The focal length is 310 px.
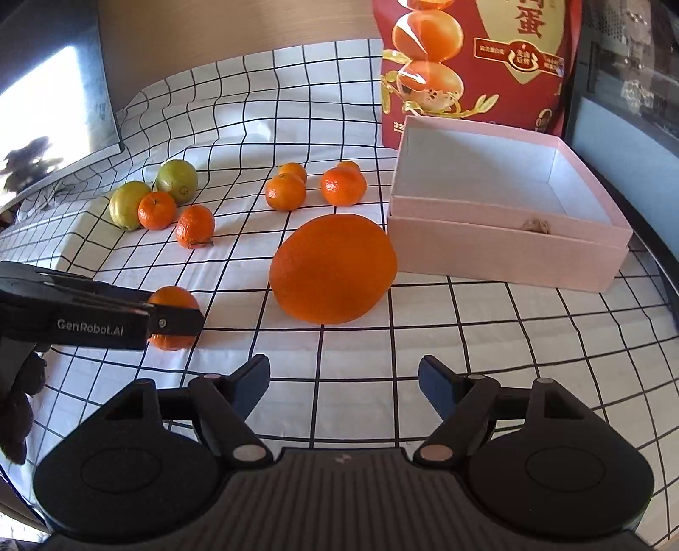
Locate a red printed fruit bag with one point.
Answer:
(479, 63)

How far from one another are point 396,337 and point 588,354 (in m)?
0.15

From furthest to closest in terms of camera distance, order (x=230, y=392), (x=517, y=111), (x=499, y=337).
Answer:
(x=517, y=111) > (x=499, y=337) > (x=230, y=392)

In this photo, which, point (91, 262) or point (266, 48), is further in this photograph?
point (266, 48)

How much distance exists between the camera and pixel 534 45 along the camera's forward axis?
0.766ft

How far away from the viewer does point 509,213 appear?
18.8 centimetres

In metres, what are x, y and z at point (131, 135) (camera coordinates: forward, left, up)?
(0.403, 0.355, 0.253)

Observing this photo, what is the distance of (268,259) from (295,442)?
0.16m

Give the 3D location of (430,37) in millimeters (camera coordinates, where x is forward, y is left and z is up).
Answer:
(273, -103, 287)

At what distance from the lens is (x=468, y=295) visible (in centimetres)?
22.4

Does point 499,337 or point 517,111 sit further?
point 517,111

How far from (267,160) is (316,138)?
75 millimetres

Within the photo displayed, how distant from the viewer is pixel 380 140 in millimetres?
422

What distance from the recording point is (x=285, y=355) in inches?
8.06

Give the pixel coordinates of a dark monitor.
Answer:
[51, 114]

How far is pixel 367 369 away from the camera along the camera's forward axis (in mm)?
192

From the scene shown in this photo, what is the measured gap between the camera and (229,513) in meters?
0.04

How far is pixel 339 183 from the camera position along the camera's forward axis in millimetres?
303
